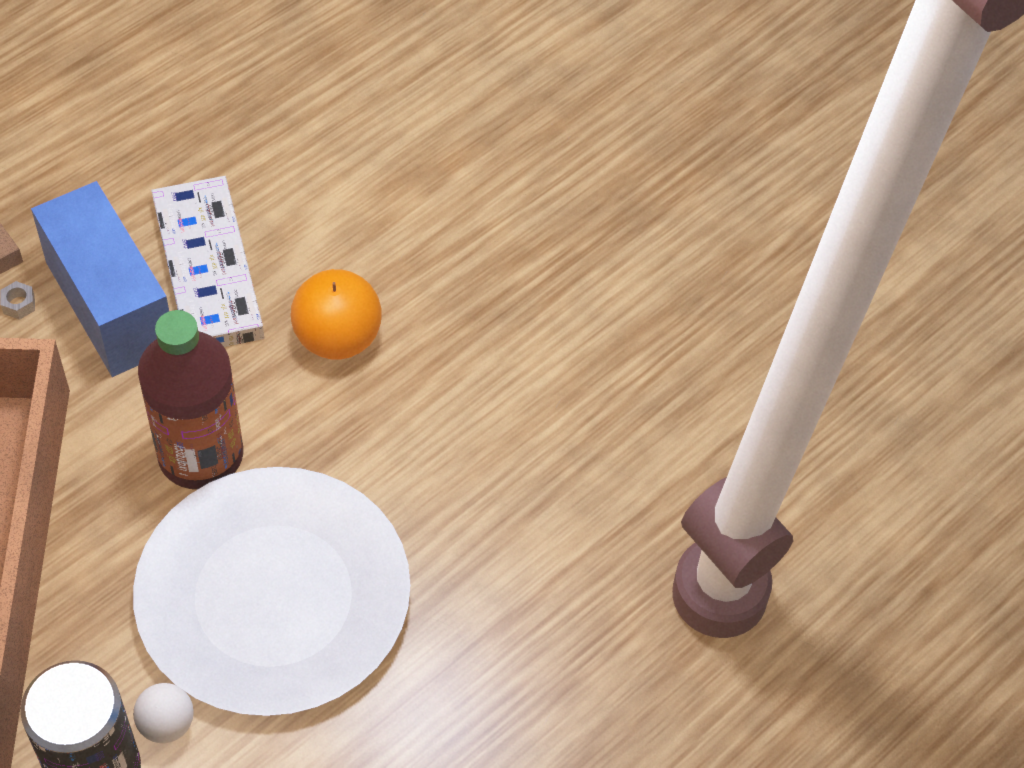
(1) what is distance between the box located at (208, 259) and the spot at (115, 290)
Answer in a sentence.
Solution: The direct distance between the box located at (208, 259) and the spot at (115, 290) works out to 0.4 feet.
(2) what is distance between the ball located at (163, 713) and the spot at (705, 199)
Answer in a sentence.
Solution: The direct distance between the ball located at (163, 713) and the spot at (705, 199) works out to 2.1 feet.
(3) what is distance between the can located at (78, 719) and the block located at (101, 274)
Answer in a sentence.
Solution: The direct distance between the can located at (78, 719) and the block located at (101, 274) works out to 1.3 feet.
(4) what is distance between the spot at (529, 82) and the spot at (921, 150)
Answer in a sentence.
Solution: The direct distance between the spot at (529, 82) and the spot at (921, 150) works out to 2.5 feet.
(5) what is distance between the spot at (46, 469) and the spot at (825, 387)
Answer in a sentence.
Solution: The direct distance between the spot at (46, 469) and the spot at (825, 387) works out to 2.0 feet.
